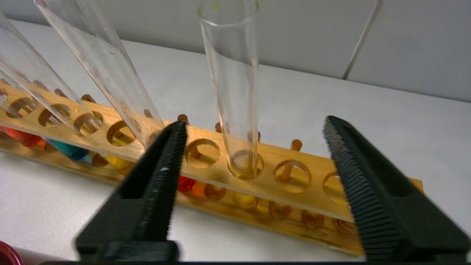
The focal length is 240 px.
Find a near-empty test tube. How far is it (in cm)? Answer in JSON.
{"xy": [75, 17], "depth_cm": 8.1}
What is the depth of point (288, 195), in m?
0.141
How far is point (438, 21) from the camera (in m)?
0.235
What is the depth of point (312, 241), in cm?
19.7
